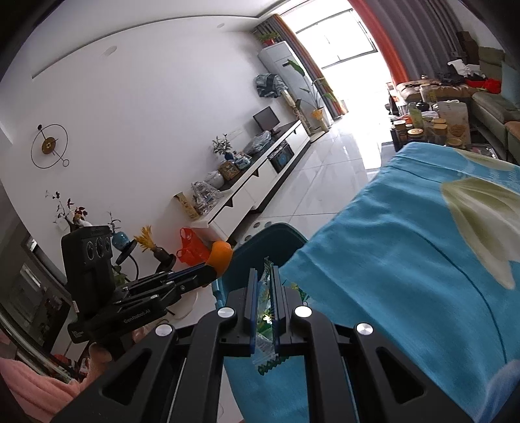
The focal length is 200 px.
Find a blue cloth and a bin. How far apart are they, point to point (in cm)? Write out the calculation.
Blue cloth: at (392, 262), depth: about 15.7 cm
Bin: at (277, 243), depth: about 42.1 cm
Difference in the image plane: about 9.2 cm
Depth difference = 42.1 - 15.7 = 26.4 cm
Straight-line distance = sqrt(difference in the image plane^2 + depth difference^2) = sqrt(9.2^2 + 26.4^2) = 28.0 cm
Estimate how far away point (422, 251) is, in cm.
14.2
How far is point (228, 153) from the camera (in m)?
1.890
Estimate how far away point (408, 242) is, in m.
0.159
